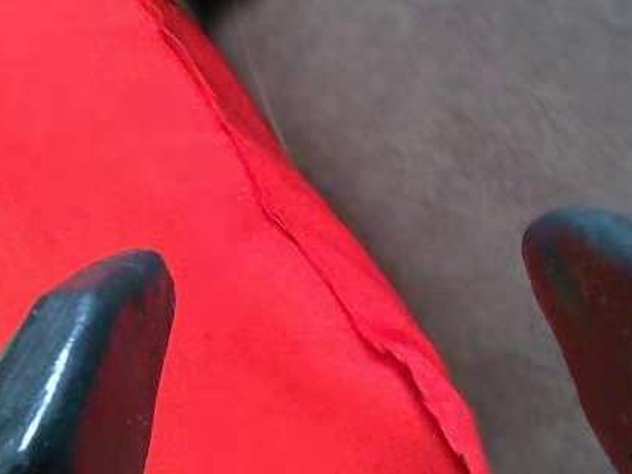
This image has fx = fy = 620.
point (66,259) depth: 25.6 centimetres
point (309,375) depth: 20.5 centimetres
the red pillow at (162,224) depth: 23.2 centimetres
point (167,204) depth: 23.3 centimetres
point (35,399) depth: 5.8 centimetres
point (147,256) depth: 9.5 centimetres
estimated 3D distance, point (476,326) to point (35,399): 20.7 centimetres
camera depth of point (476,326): 24.4 centimetres
